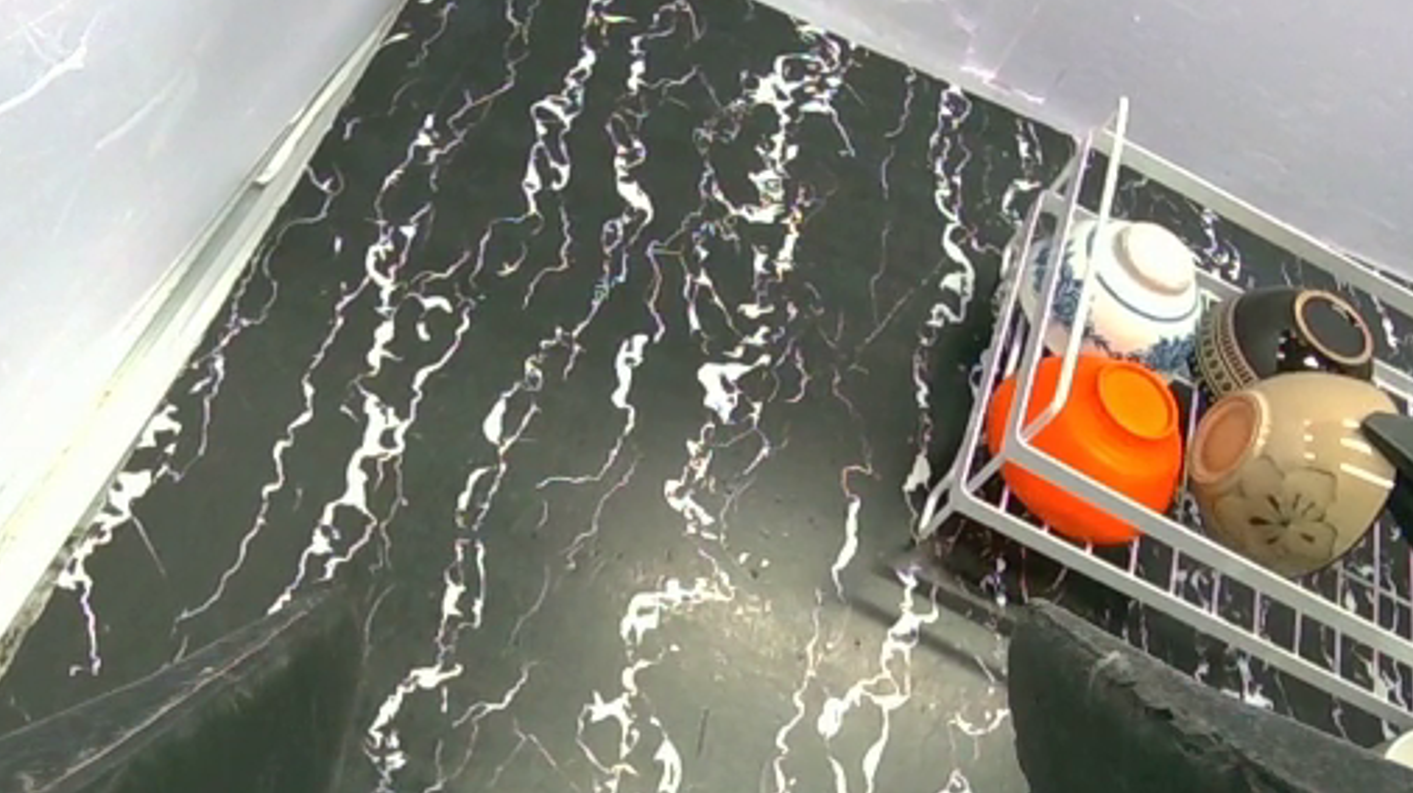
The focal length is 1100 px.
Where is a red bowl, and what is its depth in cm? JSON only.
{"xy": [1115, 428], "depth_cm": 55.3}
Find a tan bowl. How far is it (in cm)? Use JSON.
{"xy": [1288, 484], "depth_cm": 53.8}
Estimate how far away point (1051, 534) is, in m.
0.569
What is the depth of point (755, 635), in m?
0.550
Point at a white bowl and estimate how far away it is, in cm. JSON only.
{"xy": [1146, 286], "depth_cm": 61.9}
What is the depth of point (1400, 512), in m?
0.536
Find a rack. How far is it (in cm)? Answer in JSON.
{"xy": [1364, 629], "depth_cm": 54.0}
